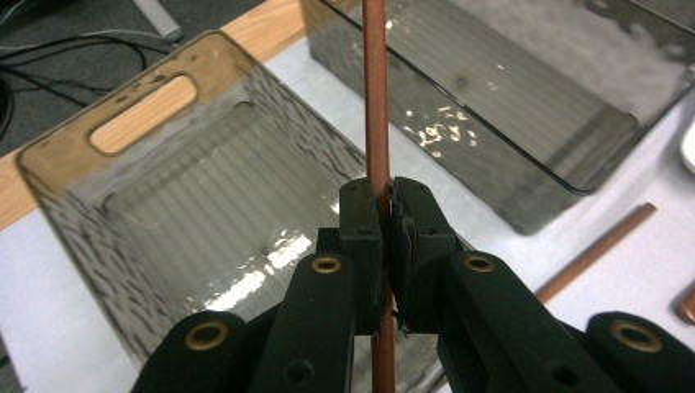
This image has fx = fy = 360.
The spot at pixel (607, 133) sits 28.9 cm from the camera.
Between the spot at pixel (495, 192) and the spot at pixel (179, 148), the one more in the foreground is the spot at pixel (495, 192).
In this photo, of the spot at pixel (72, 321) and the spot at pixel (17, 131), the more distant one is the spot at pixel (17, 131).
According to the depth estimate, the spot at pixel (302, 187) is 28.1 cm from the camera.
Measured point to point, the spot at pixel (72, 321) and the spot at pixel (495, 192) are 31.1 cm apart.
